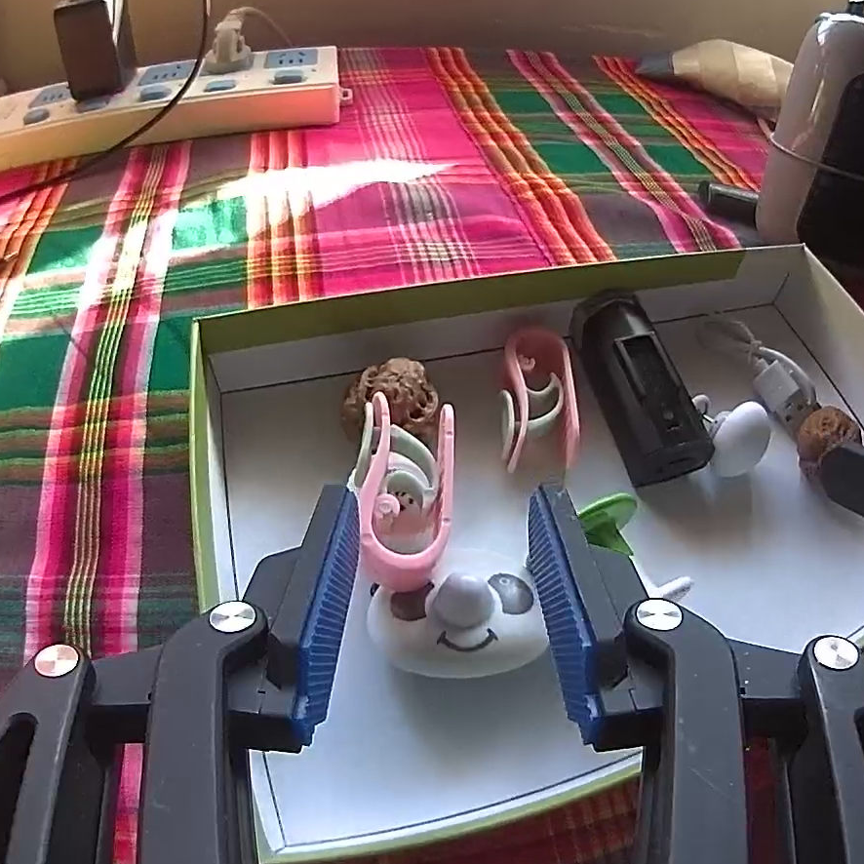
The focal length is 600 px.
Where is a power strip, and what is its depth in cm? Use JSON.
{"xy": [286, 88], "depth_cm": 31.2}
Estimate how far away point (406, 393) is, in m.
0.166
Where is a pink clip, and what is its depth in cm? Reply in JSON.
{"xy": [530, 409], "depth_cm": 18.3}
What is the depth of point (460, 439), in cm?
18.9
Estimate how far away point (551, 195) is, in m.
0.289
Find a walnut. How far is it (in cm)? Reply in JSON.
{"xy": [400, 377], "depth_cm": 17.1}
